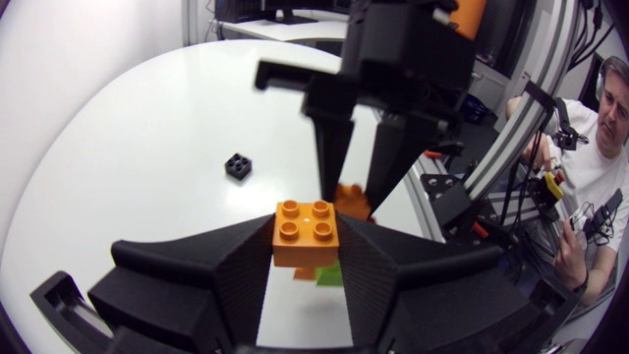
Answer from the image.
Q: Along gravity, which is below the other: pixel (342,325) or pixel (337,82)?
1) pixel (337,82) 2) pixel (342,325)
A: 2)
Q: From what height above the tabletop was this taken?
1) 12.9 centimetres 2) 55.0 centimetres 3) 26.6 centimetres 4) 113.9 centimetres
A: 3)
